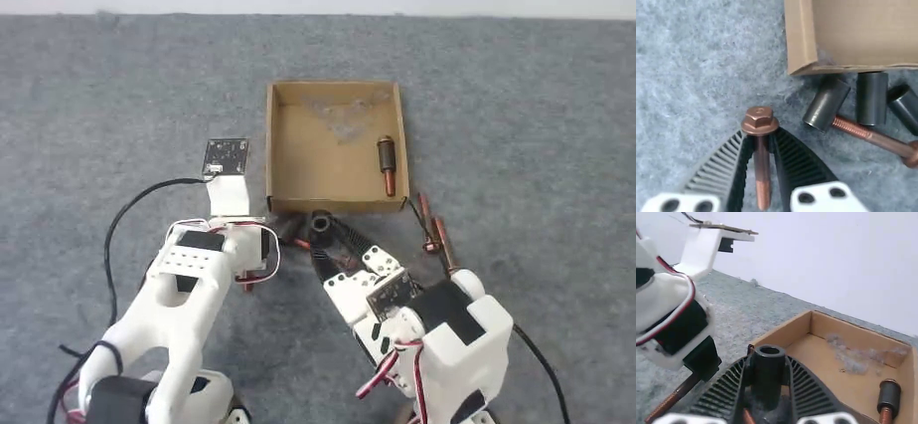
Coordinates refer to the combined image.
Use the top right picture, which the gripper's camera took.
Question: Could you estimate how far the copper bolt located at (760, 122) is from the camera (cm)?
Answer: The camera is separated from the copper bolt located at (760, 122) by 10.9 centimetres.

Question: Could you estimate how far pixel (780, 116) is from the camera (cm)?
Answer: The camera is separated from pixel (780, 116) by 13.9 centimetres.

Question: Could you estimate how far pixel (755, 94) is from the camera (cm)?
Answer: The camera is separated from pixel (755, 94) by 13.6 centimetres.

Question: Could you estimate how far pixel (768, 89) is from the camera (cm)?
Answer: The camera is separated from pixel (768, 89) by 13.7 centimetres.

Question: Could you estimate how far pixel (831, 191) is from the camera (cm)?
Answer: The camera is separated from pixel (831, 191) by 7.6 centimetres.

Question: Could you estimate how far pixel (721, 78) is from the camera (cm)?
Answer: The camera is separated from pixel (721, 78) by 13.3 centimetres.

